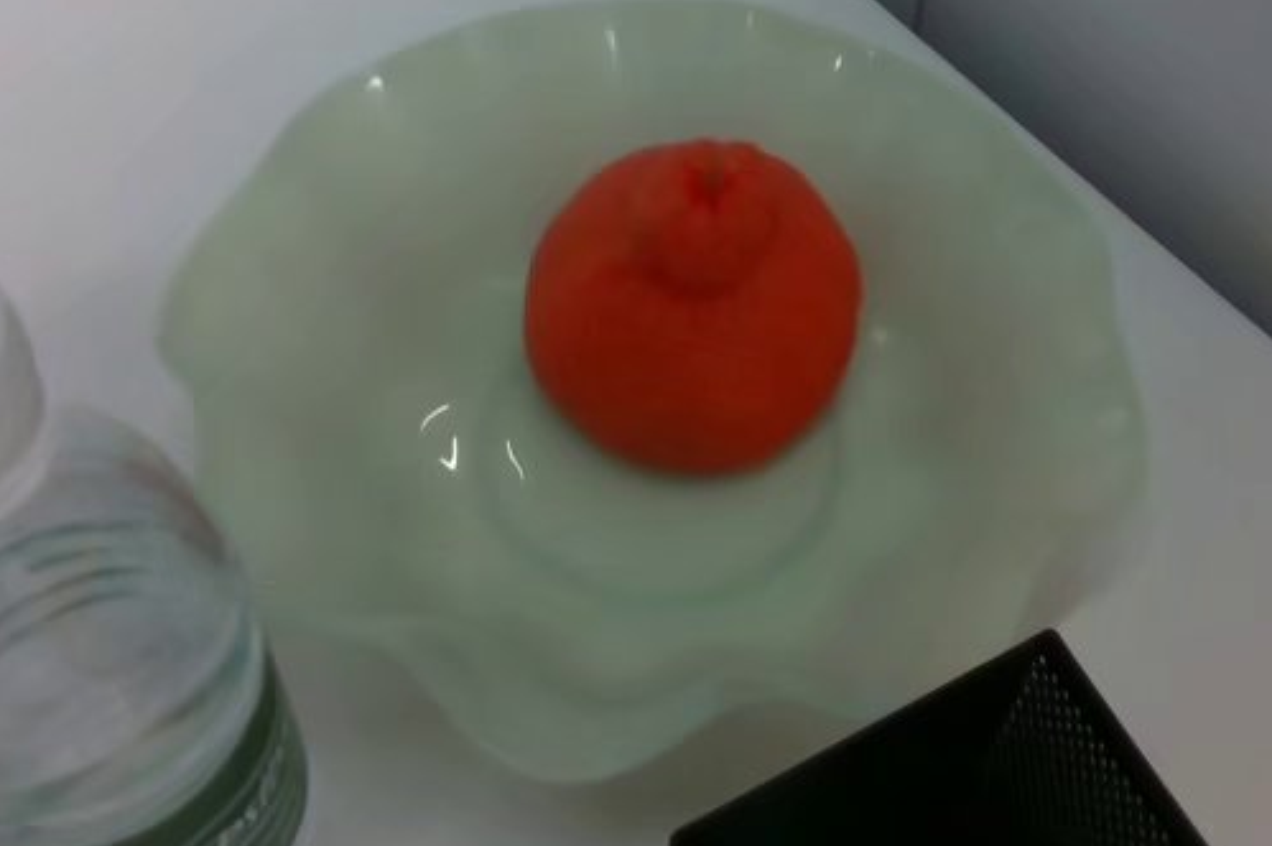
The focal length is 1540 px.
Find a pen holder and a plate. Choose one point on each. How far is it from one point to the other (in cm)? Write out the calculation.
Pen holder: pixel (969, 819), depth ≈ 24.3 cm
Plate: pixel (997, 324), depth ≈ 42.1 cm
Offset across the image ≈ 8.0 cm
Depth offset = 42.1 - 24.3 = 17.8 cm
Total distance = √(offset across the image² + depth offset²) = √(8.0² + 17.8²) = 19.5 cm
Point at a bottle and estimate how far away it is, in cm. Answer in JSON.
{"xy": [105, 704], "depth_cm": 23.1}
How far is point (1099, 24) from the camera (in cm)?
47.7
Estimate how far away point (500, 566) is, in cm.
36.7
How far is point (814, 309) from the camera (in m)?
0.369
